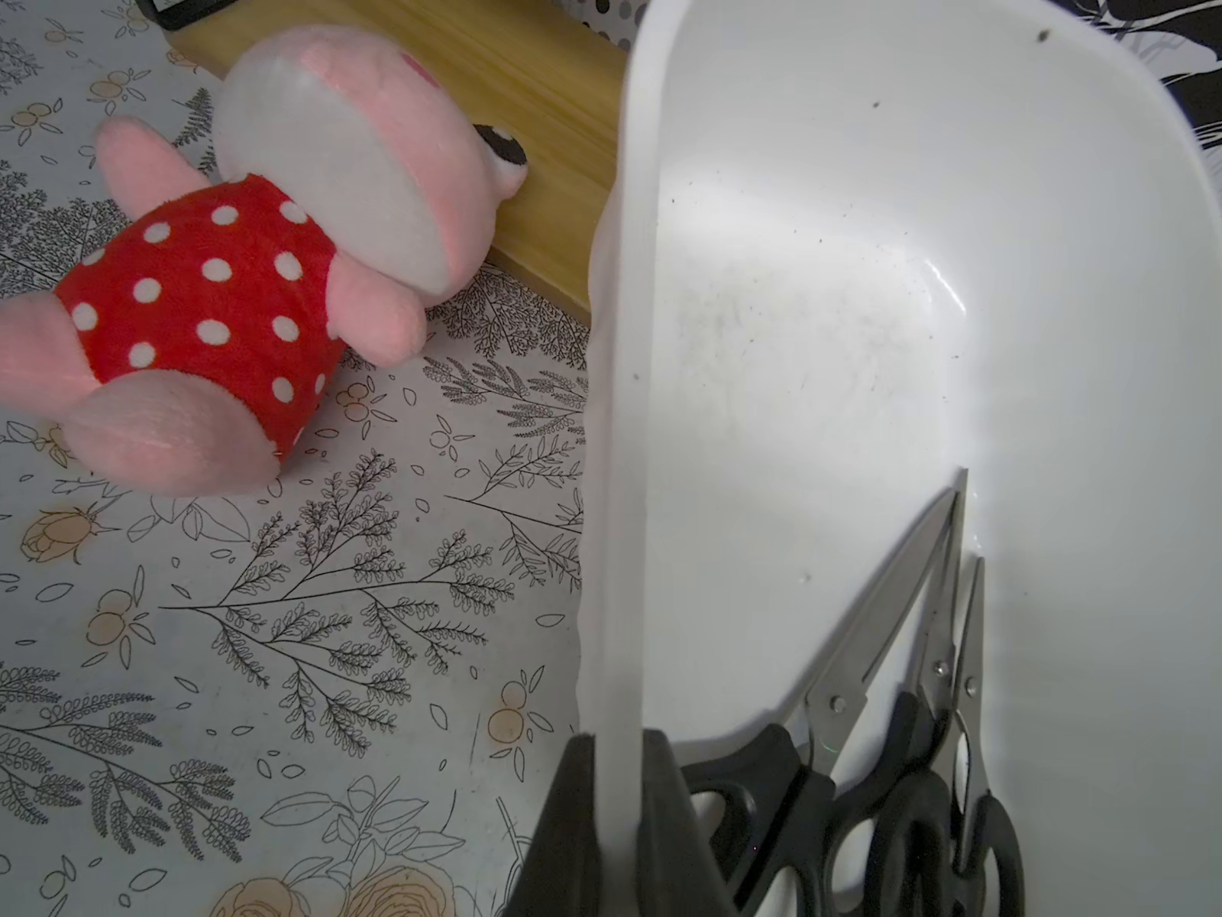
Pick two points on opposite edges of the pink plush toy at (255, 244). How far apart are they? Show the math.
Actual size ≈ 15.8 cm
Opposite edges: (76, 455), (412, 59)
Apparent size = √((412 - 76)² + (455 - 59)²) = 519 px
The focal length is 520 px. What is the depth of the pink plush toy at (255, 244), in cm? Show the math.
Depth = focal length × actual size / apparent size = 520 × 15.8 / 519 = 15.8 cm
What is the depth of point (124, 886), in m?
0.148
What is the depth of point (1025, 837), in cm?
14.9
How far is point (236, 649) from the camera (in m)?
0.176
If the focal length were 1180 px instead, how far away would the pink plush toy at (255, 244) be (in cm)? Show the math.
Depth = focal length × actual size / apparent size = 1180 × 15.8 / 519 = 35.9 cm
